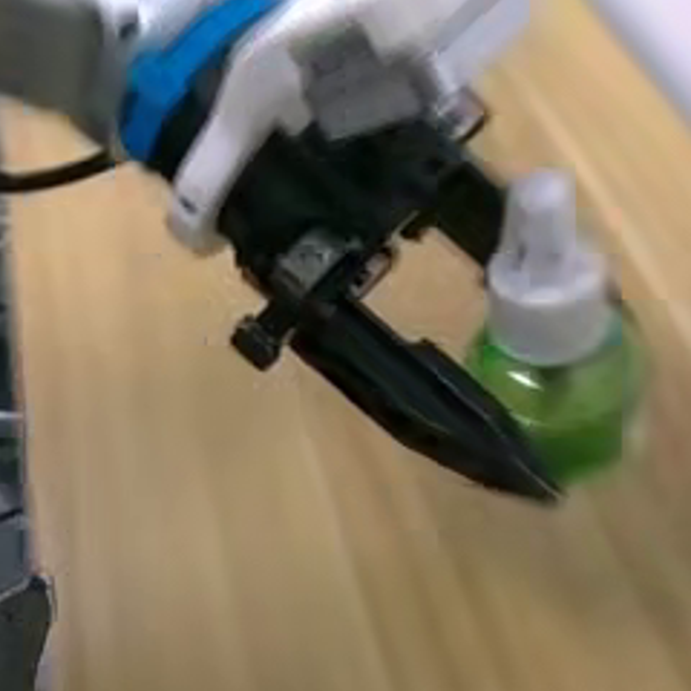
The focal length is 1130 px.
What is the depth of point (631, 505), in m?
0.358
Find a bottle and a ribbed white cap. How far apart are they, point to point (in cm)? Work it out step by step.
Bottle: at (559, 355), depth ~ 29.3 cm
Ribbed white cap: at (548, 274), depth ~ 27.8 cm
Difference across the image ~ 1.9 cm
Depth difference = 29.3 - 27.8 = 1.5 cm
Distance = sqrt(difference across the image**2 + depth difference**2) = sqrt(1.9**2 + 1.5**2) = 2.4 cm
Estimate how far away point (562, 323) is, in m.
0.284
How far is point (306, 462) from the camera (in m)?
0.386
